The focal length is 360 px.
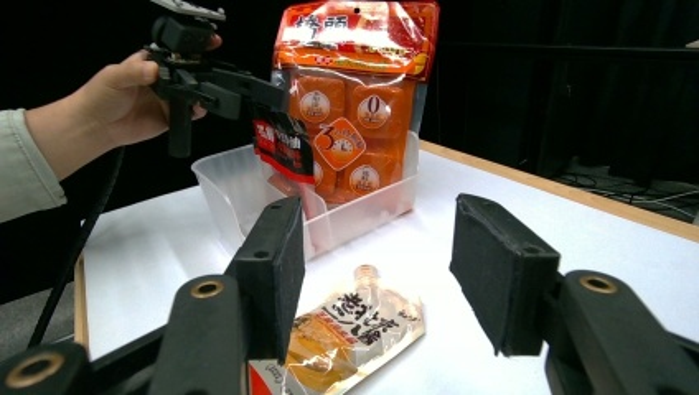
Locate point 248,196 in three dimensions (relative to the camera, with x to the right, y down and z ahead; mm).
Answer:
(-124, -1, 440)

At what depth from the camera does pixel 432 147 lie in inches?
25.90

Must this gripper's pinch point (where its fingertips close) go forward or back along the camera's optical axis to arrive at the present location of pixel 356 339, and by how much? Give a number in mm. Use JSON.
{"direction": "forward", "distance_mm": 152}

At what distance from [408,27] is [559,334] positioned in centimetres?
40.5

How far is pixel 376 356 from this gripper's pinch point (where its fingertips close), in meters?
0.177

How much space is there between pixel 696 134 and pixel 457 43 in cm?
126.7

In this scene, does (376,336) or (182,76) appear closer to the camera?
(376,336)

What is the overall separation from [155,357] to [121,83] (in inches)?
14.57

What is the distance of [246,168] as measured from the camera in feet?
1.409

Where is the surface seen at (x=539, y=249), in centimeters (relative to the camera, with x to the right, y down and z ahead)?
(3.8, 1.0, 7.1)

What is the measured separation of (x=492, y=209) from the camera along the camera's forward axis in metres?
0.091

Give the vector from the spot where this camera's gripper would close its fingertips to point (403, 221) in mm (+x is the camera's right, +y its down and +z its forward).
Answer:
(55, 22, 311)

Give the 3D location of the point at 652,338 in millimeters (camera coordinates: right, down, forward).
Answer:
(44, 20, 52)

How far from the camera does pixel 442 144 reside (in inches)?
66.92

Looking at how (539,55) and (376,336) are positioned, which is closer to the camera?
(376,336)

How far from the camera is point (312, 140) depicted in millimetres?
424

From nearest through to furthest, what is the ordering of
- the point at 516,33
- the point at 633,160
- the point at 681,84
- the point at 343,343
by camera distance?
the point at 343,343, the point at 516,33, the point at 681,84, the point at 633,160

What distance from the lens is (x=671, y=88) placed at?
1.607m

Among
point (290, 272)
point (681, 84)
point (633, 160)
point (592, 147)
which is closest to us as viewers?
point (290, 272)

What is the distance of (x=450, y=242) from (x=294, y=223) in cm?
31.7

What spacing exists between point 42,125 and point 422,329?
0.403m

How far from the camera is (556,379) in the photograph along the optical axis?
0.065 metres

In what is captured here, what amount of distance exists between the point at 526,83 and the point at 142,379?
1714 mm

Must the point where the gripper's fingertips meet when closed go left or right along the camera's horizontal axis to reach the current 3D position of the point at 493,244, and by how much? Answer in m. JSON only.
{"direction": "right", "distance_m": 0.023}

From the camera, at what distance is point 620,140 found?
183.1 centimetres

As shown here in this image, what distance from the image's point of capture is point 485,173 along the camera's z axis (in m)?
0.523

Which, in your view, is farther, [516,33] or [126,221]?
[516,33]
